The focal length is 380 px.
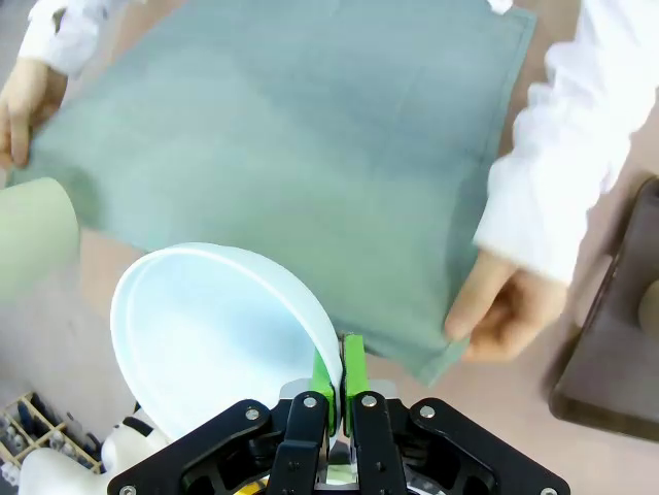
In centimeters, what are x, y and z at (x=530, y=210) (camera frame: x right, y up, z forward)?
(12.8, 2.9, 20.5)

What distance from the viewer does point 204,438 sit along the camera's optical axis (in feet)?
0.295

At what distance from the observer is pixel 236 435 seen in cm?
9.2

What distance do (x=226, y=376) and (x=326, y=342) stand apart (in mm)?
81

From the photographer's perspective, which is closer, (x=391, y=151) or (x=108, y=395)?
(x=391, y=151)

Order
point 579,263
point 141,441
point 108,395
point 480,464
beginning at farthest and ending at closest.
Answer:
point 108,395
point 141,441
point 579,263
point 480,464

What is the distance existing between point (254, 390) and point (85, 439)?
2.977 metres

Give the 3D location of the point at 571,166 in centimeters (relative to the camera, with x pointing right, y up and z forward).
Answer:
(15.8, 5.8, 19.5)

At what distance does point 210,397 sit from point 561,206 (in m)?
0.232

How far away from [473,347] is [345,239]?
14.2cm

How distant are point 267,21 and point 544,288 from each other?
1.215ft

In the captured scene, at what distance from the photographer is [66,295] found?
5.978 ft

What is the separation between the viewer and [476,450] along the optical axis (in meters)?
0.082

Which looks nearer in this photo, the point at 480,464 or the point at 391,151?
the point at 480,464

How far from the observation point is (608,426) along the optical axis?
317mm

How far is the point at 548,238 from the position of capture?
0.667 feet

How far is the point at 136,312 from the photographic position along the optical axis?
6.52 inches

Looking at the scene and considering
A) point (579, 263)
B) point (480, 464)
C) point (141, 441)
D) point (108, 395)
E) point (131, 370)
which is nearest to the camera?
point (480, 464)

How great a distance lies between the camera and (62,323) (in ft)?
6.286

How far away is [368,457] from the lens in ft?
0.268

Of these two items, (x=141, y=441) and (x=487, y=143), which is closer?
(x=487, y=143)

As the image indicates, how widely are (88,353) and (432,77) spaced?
2267 millimetres

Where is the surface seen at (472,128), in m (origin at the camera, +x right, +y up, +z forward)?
(0.139, 0.120, 0.314)
